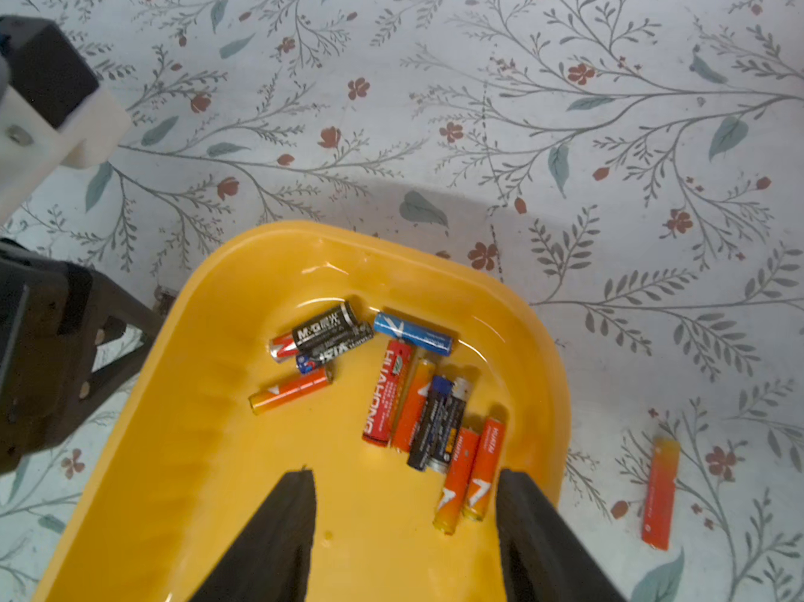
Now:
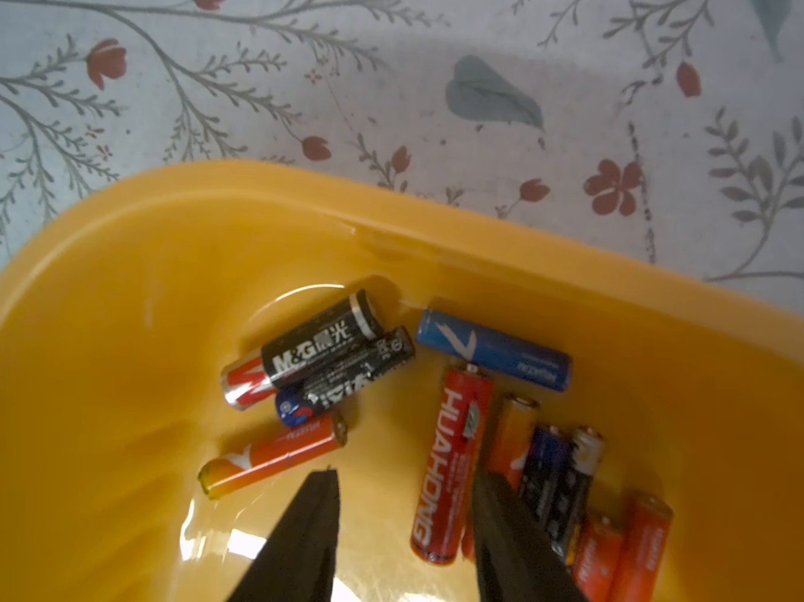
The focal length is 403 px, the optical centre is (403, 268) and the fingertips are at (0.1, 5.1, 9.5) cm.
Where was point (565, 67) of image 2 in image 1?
[459, 197]
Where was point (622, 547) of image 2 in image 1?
[477, 440]
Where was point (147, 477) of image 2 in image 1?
[221, 395]
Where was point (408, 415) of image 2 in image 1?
[367, 368]
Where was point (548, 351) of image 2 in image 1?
[441, 333]
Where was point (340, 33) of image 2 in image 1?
[349, 178]
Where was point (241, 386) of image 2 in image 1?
[279, 346]
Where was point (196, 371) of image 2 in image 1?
[255, 341]
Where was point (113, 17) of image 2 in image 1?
[234, 167]
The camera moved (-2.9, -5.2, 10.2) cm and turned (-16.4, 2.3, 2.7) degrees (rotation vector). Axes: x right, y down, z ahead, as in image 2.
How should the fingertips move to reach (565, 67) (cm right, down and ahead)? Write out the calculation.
In image 1: (459, 197)
Lens distortion: small
With the camera's turn undone = (459, 197) rotated by (16.4, -2.3, -2.7) degrees = (441, 66)
Disparity in x = 441 - 565 = -124 px
Pixels from centre = 441 - 403 = 38 px
Depth = (focal length * move right - pixels from centre * move ahead) / disparity = (403 * (-2.9) - 38 * 10.2) / (-124) = (-1168.7 - 387.6) / (-124) = -1556.3 / (-124) = 12.6 cm
Right of the camera ~ 5.1 cm
Down from the camera ~ -5.9 cm
Offset = (right, down, depth) - fingertips = (5.1, -5.9, 12.6) - (0.1, 5.1, 9.5) = (5.0, -11.0, 3.1) cm
Between the fingers? no
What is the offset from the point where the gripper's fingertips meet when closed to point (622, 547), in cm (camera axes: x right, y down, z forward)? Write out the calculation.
In image 1: (477, 440)
Lens distortion: small
With the camera's turn undone = (477, 440) rotated by (16.4, -2.3, -2.7) degrees = (460, 312)
Disparity in y = 312 - 547 = -235 px
Pixels from centre = 312 - 268 = 44 px
Depth = (focal length * move down - pixels from centre * move ahead) / disparity = (403 * (-5.2) - 44 * 10.2) / (-235) = (-2095.6 - 448.8) / (-235) = -2544.4 / (-235) = 10.8 cm
Right of the camera ~ 5.8 cm
Down from the camera ~ 7.0 cm
Offset = (right, down, depth) - fingertips = (5.8, 7.0, 10.8) - (0.1, 5.1, 9.5) = (5.7, 1.9, 1.3) cm
Between the fingers? no
